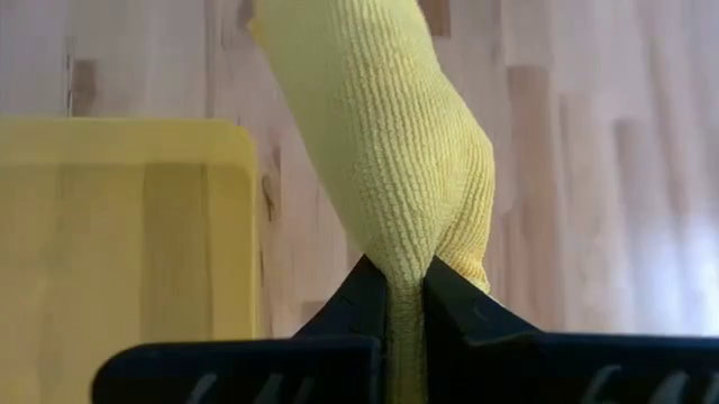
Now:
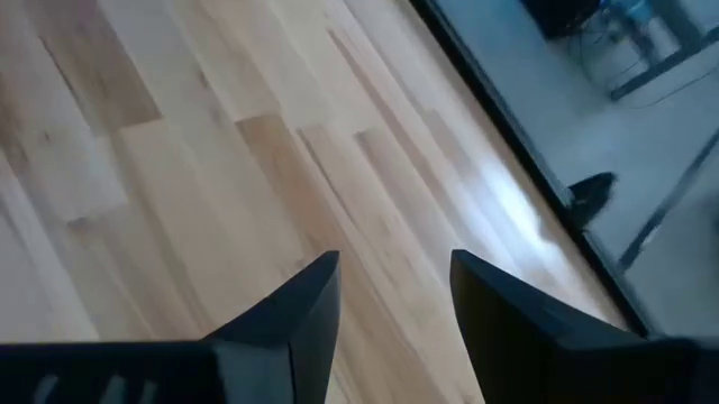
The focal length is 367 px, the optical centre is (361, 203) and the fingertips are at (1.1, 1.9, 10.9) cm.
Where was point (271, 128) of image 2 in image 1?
[536, 82]
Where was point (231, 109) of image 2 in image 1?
[509, 52]
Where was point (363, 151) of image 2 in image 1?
[615, 140]
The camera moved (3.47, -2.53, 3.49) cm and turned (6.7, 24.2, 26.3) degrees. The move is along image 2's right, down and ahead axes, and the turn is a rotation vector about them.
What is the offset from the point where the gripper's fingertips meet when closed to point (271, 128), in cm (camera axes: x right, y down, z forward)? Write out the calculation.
Same point in image 1: (536, 82)
Lens distortion: small
With the camera's turn undone = (536, 82) rotated by (-6.7, -24.2, -26.3) degrees = (318, 109)
Disparity in x = 318 − 271 = 47 px
Pixels from centre = 318 − 361 = -43 px
Depth = (focal length × move right − pixels from centre × move ahead) / disparity = (367 × 3.47 − (-43) × 3.49) / 47 = (1273.49 − (-150.07)) / 47 = 1423.56 / 47 = 30.3 cm
Right of the camera = (x − centre x) × depth / focal length = (271 − 361) × 30.3 / 367 = -7.4 cm
Down from the camera = (y − centre y) × depth / focal length = (128 − 203) × 30.3 / 367 = -6.2 cm
Offset = (right, down, depth) − fingertips = (-7.4, -6.2, 30.3) − (1.1, 1.9, 10.9) = (-8.5, -8.1, 19.4) cm
Would closing now pinch that exact spot? no
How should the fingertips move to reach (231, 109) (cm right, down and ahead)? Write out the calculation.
Same point in image 1: (509, 52)
Lens distortion: small
With the camera's turn undone = (509, 52) rotated by (-6.7, -24.2, -26.3) degrees = (284, 92)
Disparity in x = 284 − 231 = 53 px
Pixels from centre = 284 − 361 = -77 px
Depth = (focal length × move right − pixels from centre × move ahead) / disparity = (367 × 3.47 − (-77) × 3.49) / 53 = (1273.49 − (-268.73)) / 53 = 1542.22 / 53 = 29.1 cm
Right of the camera = (x − centre x) × depth / focal length = (231 − 361) × 29.1 / 367 = -10.3 cm
Down from the camera = (y − centre y) × depth / focal length = (109 − 203) × 29.1 / 367 = -7.5 cm
Offset = (right, down, depth) − fingertips = (-10.3, -7.5, 29.1) − (1.1, 1.9, 10.9) = (-11.4, -9.4, 18.2) cm
Would closing now pinch that exact spot? no
